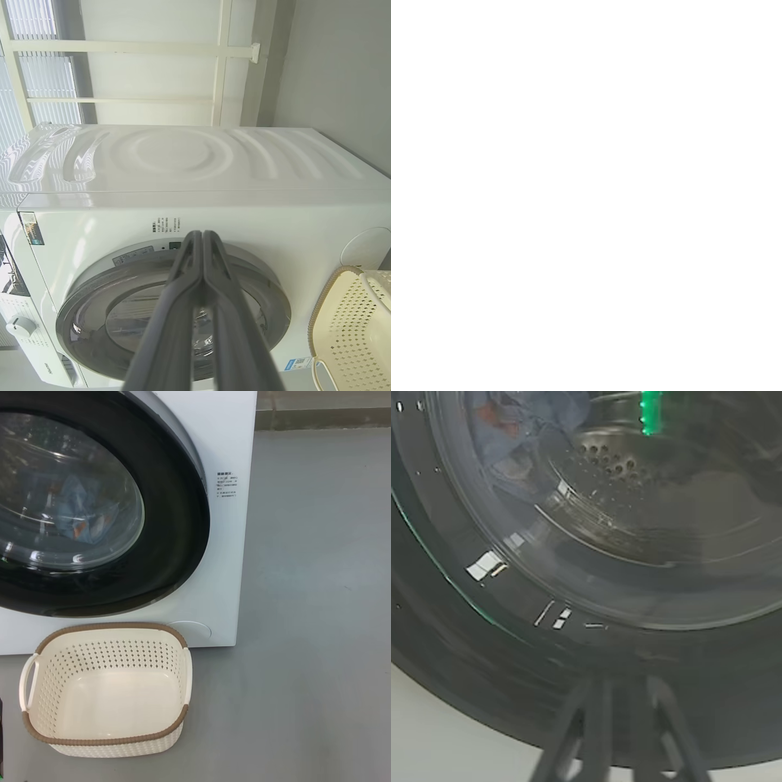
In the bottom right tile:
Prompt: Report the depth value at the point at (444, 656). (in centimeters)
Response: 43 cm

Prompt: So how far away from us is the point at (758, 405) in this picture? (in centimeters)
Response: 41 cm

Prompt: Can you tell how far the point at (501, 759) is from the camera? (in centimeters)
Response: 50 cm

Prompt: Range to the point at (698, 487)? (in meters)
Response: 0.44 m

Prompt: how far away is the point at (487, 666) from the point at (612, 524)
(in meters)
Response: 0.13 m

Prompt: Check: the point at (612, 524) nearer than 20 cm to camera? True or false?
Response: false

